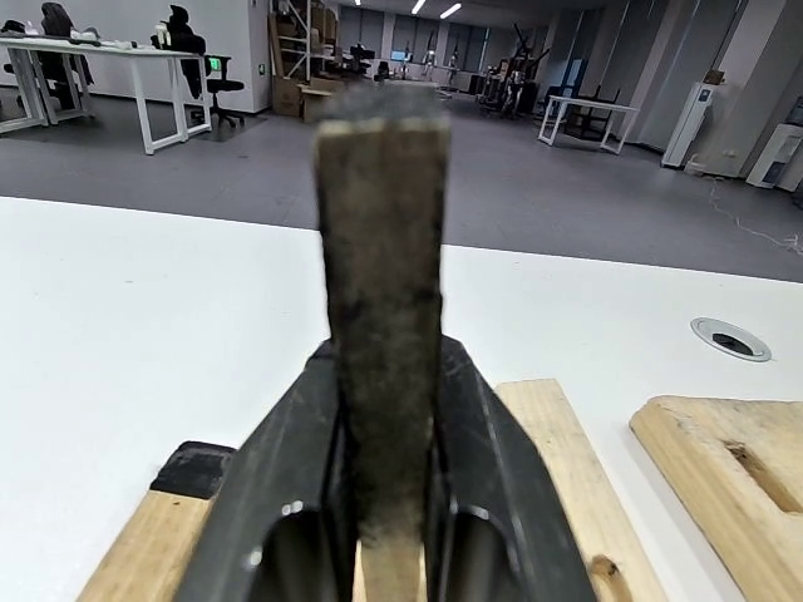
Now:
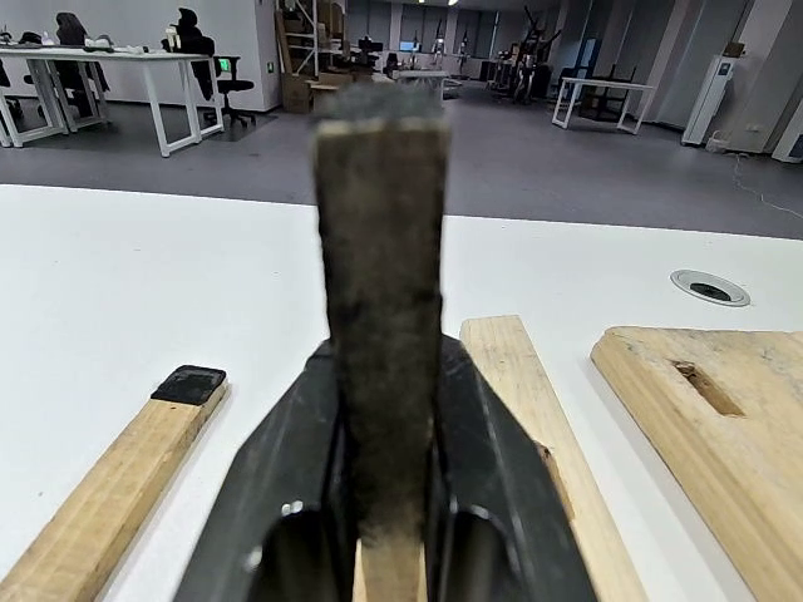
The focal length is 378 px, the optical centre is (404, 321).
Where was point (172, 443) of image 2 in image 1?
[178, 555]
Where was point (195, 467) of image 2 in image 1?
hidden
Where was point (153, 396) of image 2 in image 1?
[153, 487]
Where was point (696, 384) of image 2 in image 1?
[748, 468]
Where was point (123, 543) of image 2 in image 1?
out of view
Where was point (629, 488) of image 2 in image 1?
[690, 594]
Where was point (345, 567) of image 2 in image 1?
on the gripper
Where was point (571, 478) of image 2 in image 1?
out of view
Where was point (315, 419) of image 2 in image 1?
on the gripper
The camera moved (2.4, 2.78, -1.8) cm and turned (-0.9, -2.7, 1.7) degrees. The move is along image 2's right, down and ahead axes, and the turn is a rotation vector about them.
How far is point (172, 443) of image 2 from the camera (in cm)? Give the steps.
Same point in image 1: (178, 555)
Lens distortion: small
Without the rotation = (178, 555) rotated by (0.9, 2.7, -1.7) degrees = (210, 547)
Parallax in y = 547 - 443 = 104 px
Pixels from centre = 547 - 321 = 226 px
Depth = (focal length * move down - pixels from centre * move ahead) / parallax = (378 * 2.78 - 226 * (-1.8)) / 104 = (1050.84 - (-406.8)) / 104 = 1457.64 / 104 = 14.0 cm
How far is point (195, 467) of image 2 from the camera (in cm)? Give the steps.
Same point in image 1: hidden, so can't triangulate
Estimated depth ~ 14.4 cm
